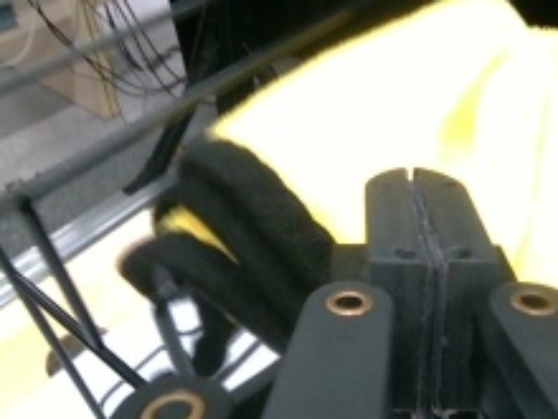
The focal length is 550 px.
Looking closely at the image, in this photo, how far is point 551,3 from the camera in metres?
0.996

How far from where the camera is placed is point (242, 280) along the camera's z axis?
0.375 ft

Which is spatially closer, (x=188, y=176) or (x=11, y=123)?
(x=188, y=176)

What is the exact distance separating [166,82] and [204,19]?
1.670 ft

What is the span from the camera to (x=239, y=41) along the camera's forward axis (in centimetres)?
138.4

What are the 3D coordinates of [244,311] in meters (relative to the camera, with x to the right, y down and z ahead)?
(-0.006, 0.020, 0.112)

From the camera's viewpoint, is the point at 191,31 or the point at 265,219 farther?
the point at 191,31

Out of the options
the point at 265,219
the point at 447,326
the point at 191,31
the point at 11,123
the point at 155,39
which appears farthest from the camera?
the point at 155,39

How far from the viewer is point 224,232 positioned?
11.7 centimetres

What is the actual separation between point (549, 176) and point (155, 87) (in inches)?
67.90

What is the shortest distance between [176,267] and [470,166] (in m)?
0.065

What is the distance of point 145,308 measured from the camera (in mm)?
444

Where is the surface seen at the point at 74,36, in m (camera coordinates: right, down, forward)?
(-0.513, -0.440, 1.448)

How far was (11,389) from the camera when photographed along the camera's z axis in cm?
41.6

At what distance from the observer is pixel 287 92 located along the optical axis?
109mm

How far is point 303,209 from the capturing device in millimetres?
101

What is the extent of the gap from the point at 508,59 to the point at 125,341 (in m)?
0.367

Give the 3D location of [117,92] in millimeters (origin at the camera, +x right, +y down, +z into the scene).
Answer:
(-468, -346, 1676)

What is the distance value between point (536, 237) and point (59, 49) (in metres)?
1.520

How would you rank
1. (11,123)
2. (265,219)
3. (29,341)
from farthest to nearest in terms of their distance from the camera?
(11,123), (29,341), (265,219)

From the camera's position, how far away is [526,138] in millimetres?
112

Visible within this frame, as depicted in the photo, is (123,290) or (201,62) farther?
(201,62)

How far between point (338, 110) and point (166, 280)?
0.171 ft
